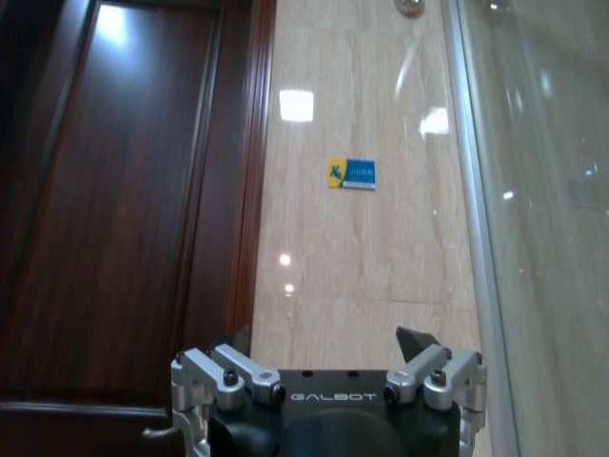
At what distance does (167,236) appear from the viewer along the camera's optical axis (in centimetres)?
77.7

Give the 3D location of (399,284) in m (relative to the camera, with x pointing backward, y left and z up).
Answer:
(-0.657, -0.196, -0.080)

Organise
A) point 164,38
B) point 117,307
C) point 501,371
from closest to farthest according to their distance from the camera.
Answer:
point 501,371, point 117,307, point 164,38

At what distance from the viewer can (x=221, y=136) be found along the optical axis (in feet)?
2.81

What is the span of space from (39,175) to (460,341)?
107.3cm

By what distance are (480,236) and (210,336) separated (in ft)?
2.04

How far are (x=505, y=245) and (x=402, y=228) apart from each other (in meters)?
0.21

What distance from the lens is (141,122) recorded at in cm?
86.3

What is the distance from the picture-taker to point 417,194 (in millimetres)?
725

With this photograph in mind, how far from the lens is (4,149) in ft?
2.68

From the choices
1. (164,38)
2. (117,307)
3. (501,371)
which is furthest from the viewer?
(164,38)

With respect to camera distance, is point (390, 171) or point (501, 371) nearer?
point (501, 371)

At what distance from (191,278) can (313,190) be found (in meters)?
0.34

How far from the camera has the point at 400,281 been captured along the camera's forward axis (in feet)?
2.16

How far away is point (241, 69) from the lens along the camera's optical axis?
91.7 cm

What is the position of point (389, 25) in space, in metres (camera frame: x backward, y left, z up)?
(-0.869, -0.233, 0.445)

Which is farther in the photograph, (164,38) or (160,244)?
(164,38)

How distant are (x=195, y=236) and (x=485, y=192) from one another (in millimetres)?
696

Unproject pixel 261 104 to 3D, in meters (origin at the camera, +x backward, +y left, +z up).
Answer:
(-0.758, 0.114, 0.240)

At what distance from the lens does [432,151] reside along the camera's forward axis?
2.498ft

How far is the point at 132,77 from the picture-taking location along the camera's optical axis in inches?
35.48

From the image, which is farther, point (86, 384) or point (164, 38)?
point (164, 38)

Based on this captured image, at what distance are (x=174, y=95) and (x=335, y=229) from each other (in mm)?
573
